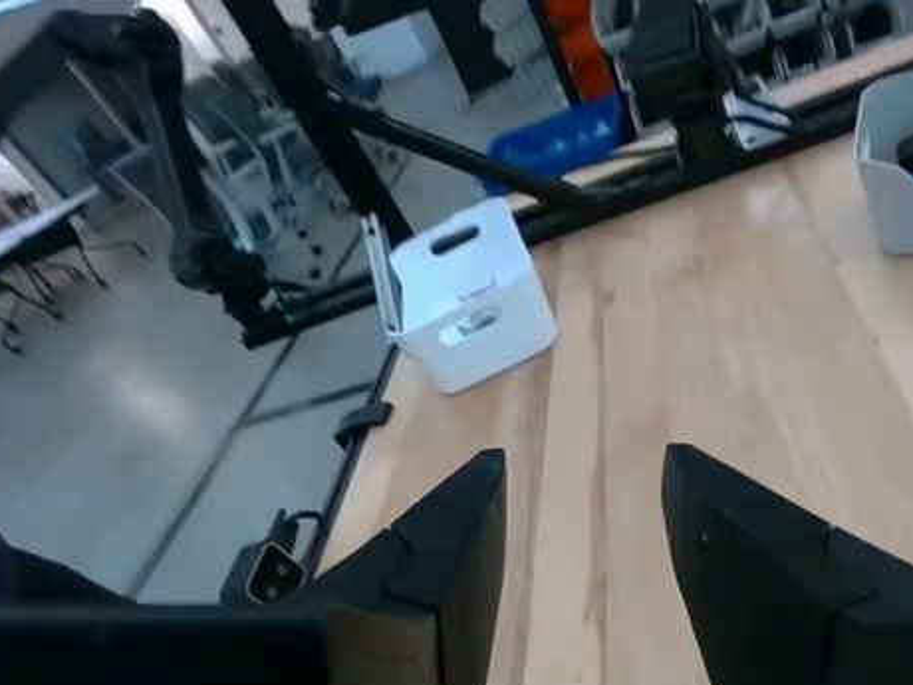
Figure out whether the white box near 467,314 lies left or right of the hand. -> left
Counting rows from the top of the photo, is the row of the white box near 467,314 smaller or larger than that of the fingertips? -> smaller
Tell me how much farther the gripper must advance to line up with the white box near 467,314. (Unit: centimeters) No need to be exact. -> 42
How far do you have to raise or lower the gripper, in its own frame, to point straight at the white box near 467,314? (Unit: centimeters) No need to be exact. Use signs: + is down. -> 10
